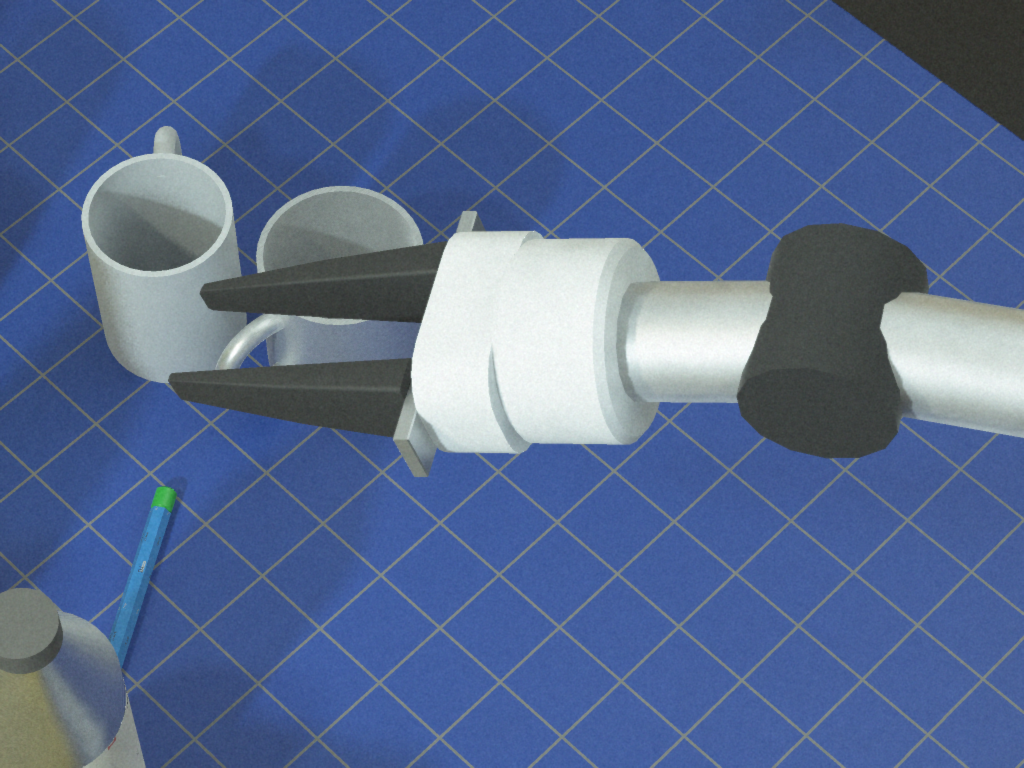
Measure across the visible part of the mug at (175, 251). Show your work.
Actual size ≈ 6.6 cm
Opposite edges: (91, 270), (236, 239)
Apparent size = √((236 - 91)² + (270 - 239)²) = 148 px
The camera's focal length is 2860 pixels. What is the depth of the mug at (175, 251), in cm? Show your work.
Distance = focal length · actual size / apparent size = 2860 · 6.6 / 148 = 127.5 cm
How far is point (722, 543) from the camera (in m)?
1.297
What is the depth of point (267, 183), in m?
1.399
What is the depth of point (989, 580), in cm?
128.8
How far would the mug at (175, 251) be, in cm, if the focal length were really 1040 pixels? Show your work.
Distance = focal length · actual size / apparent size = 1040 · 6.6 / 148 = 46.4 cm
